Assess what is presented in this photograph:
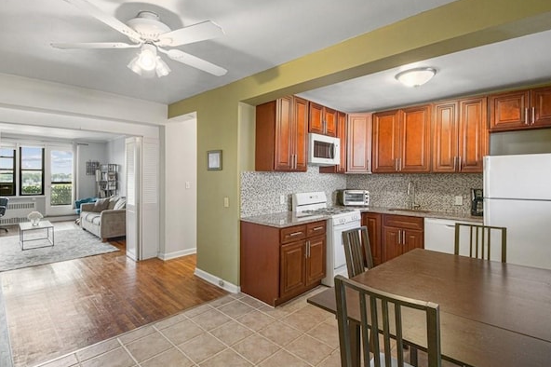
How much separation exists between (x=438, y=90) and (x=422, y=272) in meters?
2.62

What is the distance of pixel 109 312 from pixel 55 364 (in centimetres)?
80

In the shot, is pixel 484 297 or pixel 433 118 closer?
pixel 484 297

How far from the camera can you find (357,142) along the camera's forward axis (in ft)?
14.7

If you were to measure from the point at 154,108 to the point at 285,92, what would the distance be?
242 cm

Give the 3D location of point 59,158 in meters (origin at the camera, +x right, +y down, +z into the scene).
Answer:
(-6.45, -0.73, 8.66)

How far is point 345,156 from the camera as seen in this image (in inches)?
177

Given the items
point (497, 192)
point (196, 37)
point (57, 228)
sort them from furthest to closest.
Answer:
point (57, 228), point (497, 192), point (196, 37)

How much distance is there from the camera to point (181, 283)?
365 cm

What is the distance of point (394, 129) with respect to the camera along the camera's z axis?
4.18m

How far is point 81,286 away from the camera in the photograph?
11.7 feet

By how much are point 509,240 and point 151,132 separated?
4.98 metres

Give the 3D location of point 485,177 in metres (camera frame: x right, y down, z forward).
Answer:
(2.31, -0.07, 3.08)

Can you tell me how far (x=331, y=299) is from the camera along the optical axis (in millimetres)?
1448

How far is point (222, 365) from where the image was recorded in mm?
2077

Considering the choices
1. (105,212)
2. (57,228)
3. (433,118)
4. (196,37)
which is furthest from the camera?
(57,228)

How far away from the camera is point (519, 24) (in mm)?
1613

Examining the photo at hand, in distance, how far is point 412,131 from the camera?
399cm

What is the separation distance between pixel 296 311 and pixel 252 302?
505mm

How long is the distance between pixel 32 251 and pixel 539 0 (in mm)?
7212

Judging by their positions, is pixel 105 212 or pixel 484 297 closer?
pixel 484 297

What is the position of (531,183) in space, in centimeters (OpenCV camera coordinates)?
(256, 1, 278)

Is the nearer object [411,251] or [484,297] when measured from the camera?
[484,297]
